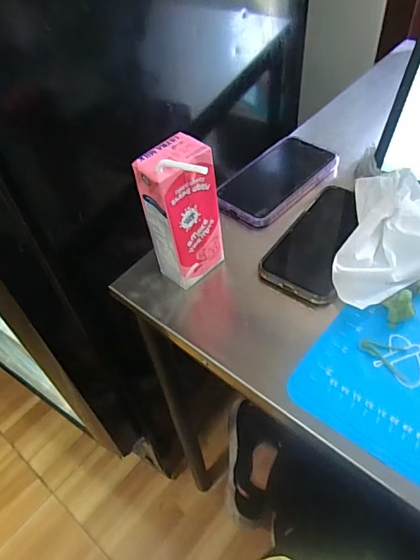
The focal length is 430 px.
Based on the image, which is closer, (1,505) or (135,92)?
(135,92)

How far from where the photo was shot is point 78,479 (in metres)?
1.015

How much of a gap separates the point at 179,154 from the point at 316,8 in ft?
2.073

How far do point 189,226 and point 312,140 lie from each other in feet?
0.997

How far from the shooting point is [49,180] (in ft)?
1.845

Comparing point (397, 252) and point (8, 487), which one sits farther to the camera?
point (8, 487)

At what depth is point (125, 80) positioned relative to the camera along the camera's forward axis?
64.0 cm

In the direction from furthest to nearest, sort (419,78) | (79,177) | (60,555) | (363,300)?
(60,555)
(79,177)
(419,78)
(363,300)

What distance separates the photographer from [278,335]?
501mm

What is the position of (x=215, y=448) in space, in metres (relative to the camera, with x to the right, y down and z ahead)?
(0.013, 0.399, 1.021)

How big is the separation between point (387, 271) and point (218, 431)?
75.4 centimetres

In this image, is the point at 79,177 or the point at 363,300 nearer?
the point at 363,300

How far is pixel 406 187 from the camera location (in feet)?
1.373

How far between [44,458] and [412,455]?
3.247ft

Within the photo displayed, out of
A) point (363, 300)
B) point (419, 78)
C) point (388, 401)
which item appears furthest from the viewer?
point (419, 78)

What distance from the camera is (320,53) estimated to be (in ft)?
2.699

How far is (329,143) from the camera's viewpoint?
1.899 feet

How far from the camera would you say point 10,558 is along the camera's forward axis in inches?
36.53

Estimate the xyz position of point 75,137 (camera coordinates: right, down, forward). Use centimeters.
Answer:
(-18.4, -19.4, 58.5)

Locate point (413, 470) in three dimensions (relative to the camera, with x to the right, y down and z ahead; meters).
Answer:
(0.143, 0.133, 0.302)

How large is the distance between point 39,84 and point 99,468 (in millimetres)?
840

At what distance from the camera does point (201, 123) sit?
24.87 inches

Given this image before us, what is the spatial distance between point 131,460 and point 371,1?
1047 mm
